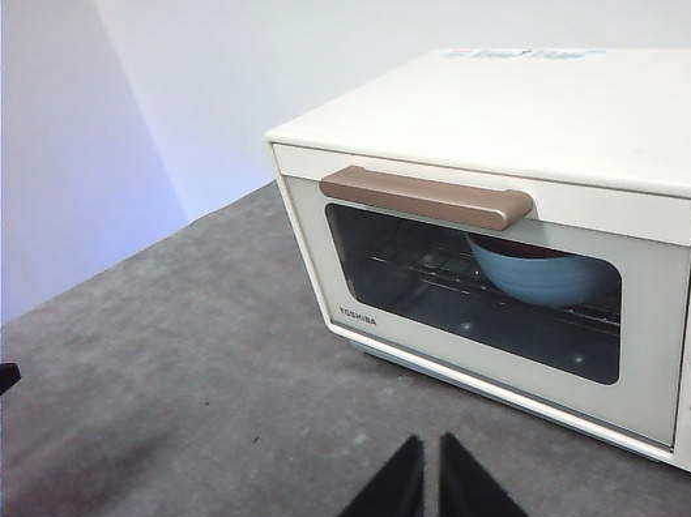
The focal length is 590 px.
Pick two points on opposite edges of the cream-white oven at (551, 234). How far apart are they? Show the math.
True size: about 27.7 cm
Opposite edges: (550, 420), (553, 50)
Size in the image = sqrt((553 - 550)^2 + (420 - 50)^2) = 370 px
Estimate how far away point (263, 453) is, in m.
0.446
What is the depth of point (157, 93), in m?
0.958
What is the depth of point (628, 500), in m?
0.364
